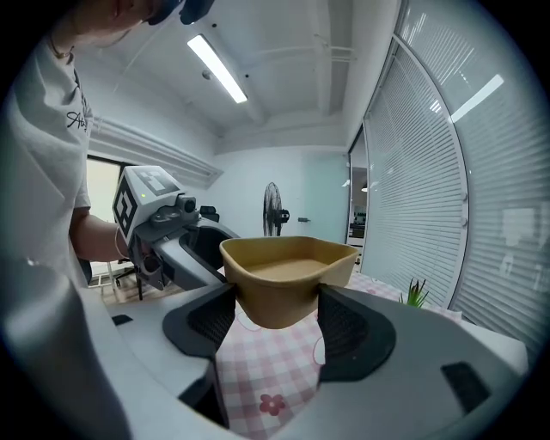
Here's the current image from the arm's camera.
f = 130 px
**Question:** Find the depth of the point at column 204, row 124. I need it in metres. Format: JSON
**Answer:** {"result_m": 2.539}

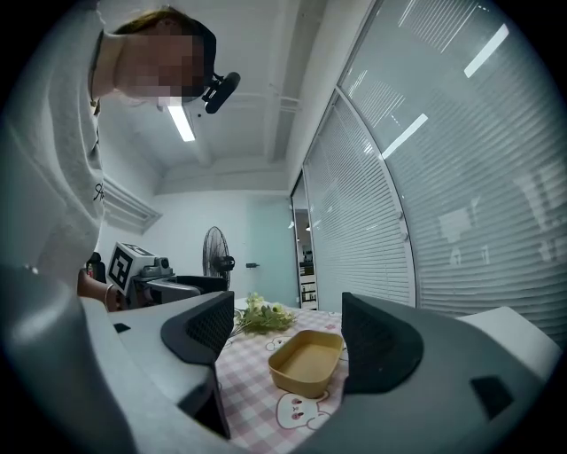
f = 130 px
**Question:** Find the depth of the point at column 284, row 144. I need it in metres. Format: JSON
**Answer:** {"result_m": 2.777}

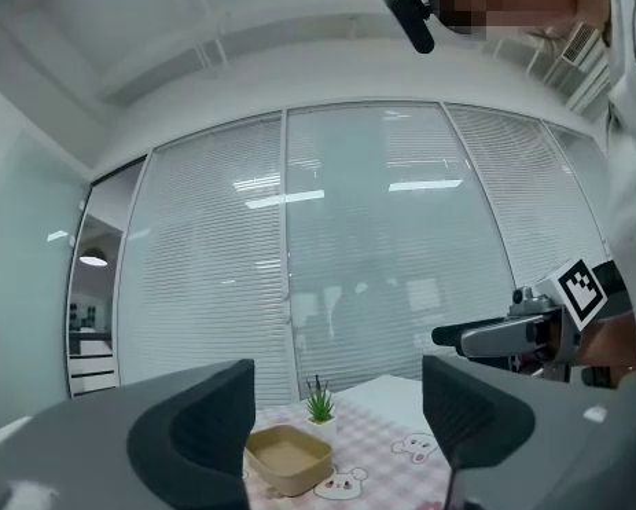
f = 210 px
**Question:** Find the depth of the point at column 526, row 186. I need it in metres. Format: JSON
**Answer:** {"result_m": 0.902}

